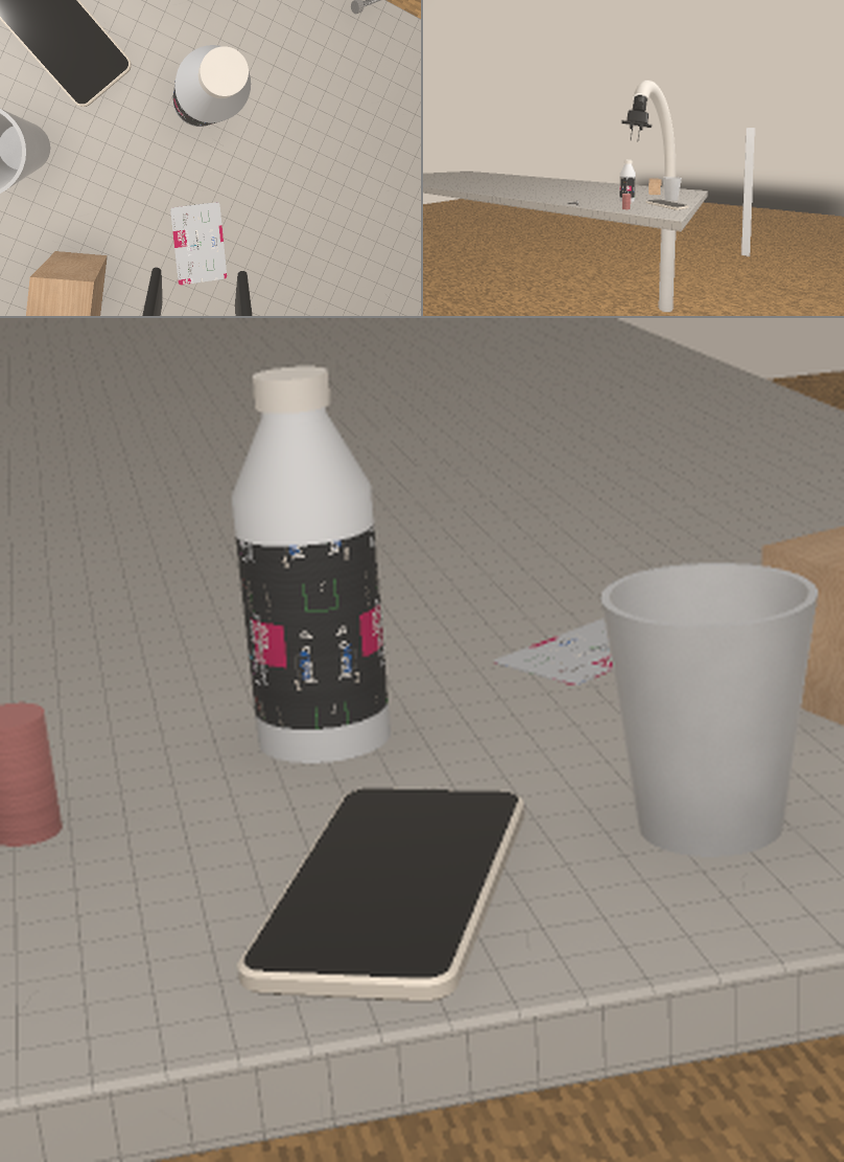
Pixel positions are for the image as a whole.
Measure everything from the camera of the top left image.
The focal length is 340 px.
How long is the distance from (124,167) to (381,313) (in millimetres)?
340

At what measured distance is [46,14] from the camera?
12.96 inches

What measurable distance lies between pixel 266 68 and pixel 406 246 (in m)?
0.262

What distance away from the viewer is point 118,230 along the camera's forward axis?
1.178 feet

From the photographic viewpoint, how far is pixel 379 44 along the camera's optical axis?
385 mm

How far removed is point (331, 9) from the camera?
375mm

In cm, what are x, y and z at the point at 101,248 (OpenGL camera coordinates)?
(-11.6, -9.6, -35.8)

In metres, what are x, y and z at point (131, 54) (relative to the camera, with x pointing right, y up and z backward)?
(-0.082, 0.108, -0.350)

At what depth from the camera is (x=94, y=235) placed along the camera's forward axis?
1.169 ft

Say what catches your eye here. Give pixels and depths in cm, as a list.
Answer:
- bottle (215,81): 20.7 cm
- block (65,298): 29.1 cm
- phone (58,31): 33.2 cm
- card (199,243): 37.1 cm
- bolt (360,5): 36.4 cm

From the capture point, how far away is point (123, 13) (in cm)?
34.7

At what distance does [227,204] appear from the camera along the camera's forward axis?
37.3 cm

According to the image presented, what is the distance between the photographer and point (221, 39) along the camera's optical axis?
36.1 cm
